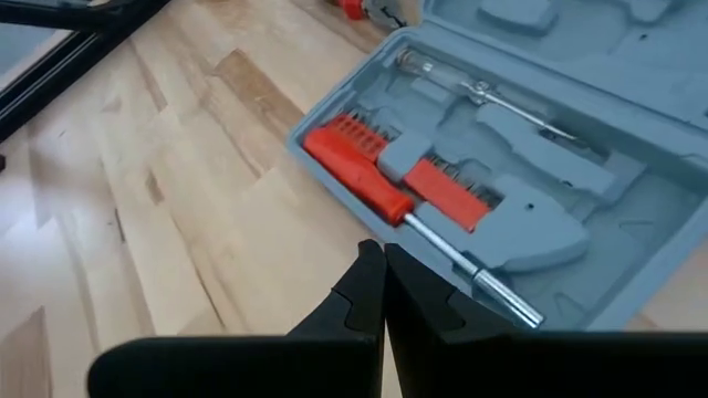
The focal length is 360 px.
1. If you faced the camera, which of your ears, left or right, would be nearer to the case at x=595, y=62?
Left
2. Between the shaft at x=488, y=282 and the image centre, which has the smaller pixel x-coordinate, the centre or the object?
The centre
